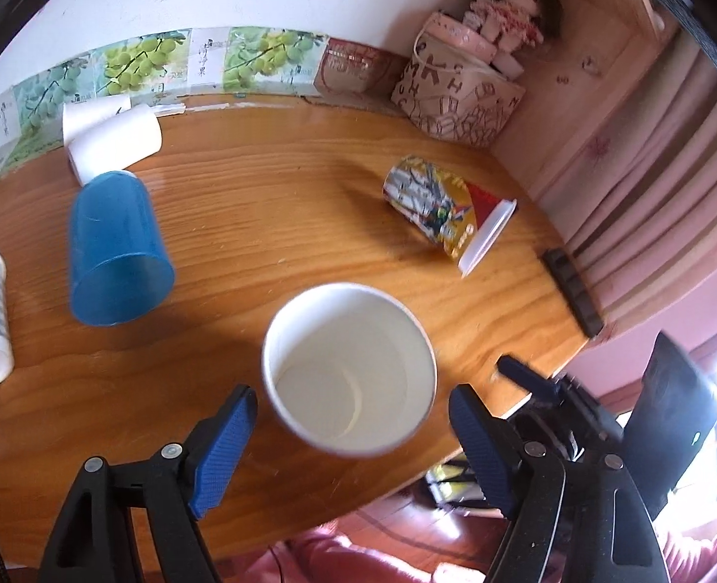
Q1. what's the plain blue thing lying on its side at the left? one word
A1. Cup

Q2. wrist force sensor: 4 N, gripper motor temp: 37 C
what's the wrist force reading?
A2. 4 N

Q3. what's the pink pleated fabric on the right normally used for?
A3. It's a curtain, normally used to cover a window and block light or give privacy.

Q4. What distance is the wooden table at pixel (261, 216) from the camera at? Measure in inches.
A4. 9.4

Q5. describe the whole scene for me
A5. A gripper with two dark jaws is reaching over a wooden table, with a white cup between the jaws. A blue cup, a colorful printed cup and some white cups are lying on their sides further back. Along the back edge there are pictures of green grapes and a patterned bucket-like container, with a pink curtain on the right.

